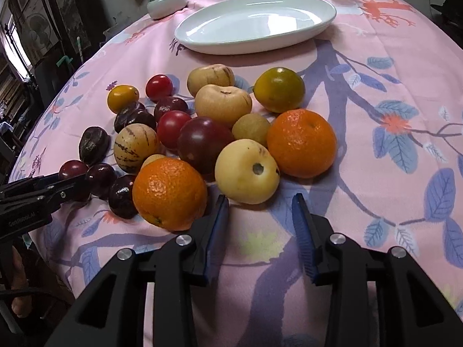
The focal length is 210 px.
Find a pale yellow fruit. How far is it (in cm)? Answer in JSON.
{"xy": [246, 170], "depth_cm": 10.9}
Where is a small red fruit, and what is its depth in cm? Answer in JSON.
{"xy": [159, 86], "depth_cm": 20.3}
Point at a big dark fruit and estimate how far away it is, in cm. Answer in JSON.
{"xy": [120, 197], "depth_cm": 12.1}
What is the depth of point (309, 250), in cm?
7.4
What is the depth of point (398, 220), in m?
0.103
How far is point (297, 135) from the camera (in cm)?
12.0
